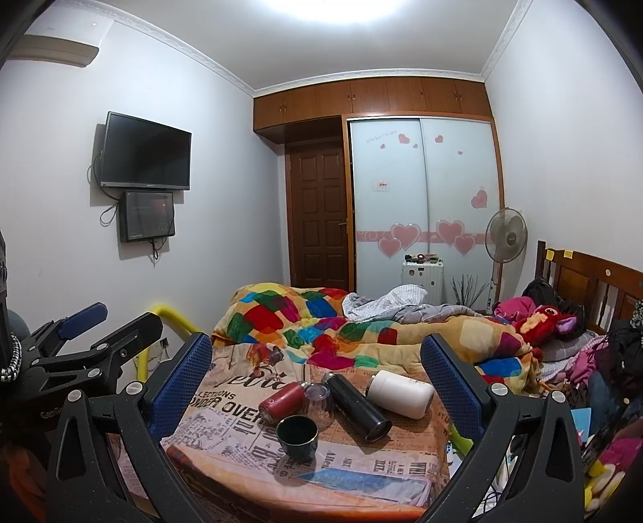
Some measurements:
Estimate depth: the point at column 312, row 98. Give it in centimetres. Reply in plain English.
That's 216 cm.
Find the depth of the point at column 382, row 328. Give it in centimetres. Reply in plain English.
Roughly 98 cm from the viewpoint.
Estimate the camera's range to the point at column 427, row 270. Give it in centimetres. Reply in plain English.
Roughly 185 cm from the viewpoint.
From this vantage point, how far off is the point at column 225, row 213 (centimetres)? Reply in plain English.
About 209 cm.
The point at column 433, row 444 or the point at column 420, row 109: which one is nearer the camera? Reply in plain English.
The point at column 433, row 444, I think.
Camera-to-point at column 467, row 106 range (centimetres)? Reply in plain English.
Its depth is about 169 cm.
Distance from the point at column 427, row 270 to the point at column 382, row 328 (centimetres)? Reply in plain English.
I'd say 110 cm.
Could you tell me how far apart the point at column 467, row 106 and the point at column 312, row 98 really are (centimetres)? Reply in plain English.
I'd say 160 cm.
